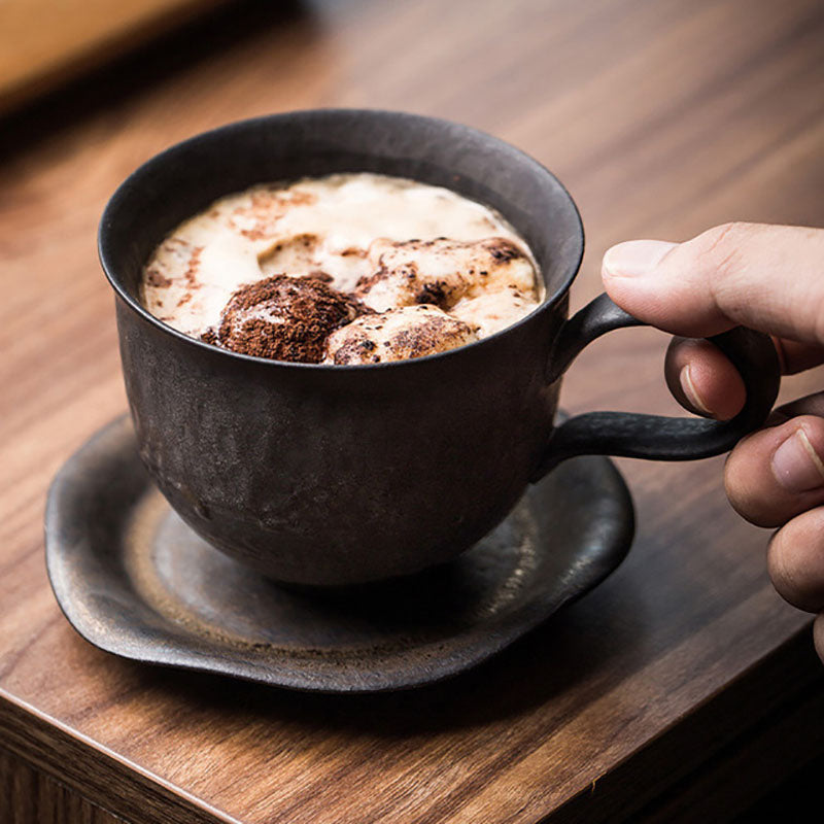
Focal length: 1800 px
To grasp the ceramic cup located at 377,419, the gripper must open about 11 centimetres.
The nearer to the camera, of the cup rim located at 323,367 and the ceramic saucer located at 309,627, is the cup rim.
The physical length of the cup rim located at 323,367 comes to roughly 8 centimetres.
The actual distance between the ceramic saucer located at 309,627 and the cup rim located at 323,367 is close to 7 centimetres.
